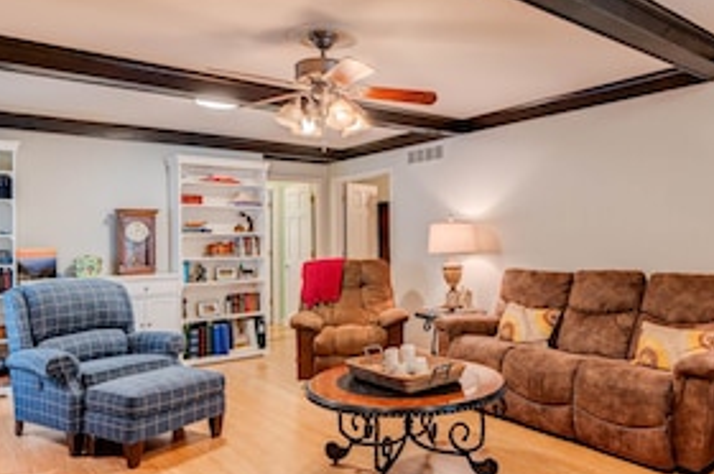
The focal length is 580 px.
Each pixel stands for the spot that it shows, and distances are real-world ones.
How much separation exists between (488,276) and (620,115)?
1.87 meters

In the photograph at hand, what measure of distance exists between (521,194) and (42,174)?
4200 mm

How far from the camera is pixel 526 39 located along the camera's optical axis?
3.16 meters

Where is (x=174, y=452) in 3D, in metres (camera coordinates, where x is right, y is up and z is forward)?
(-0.98, -1.25, 3.62)

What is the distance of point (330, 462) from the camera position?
3.26 metres

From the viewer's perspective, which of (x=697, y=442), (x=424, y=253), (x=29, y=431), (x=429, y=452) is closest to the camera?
(x=697, y=442)

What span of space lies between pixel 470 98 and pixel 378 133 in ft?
5.43

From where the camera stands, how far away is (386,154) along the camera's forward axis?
656 cm

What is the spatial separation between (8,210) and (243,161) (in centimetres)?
201

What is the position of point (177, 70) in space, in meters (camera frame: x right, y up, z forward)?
(-1.09, 1.09, 4.10)

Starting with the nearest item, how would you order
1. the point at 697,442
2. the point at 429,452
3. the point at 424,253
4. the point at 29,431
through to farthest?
the point at 697,442 → the point at 429,452 → the point at 29,431 → the point at 424,253

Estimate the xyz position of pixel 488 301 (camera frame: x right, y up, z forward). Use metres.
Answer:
(1.27, -0.60, 5.17)

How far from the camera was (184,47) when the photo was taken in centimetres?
361

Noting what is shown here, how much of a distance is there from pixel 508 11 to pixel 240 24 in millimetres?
1372

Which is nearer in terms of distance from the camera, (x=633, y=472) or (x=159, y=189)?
(x=633, y=472)

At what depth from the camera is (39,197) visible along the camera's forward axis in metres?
5.69

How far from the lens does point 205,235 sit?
647 centimetres

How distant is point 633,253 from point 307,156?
13.5 feet

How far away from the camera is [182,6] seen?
2.98 metres

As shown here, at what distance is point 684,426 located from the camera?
268 centimetres

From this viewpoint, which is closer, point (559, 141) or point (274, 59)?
point (274, 59)

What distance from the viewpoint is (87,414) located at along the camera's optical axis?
11.7 feet

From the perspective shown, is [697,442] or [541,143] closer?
[697,442]
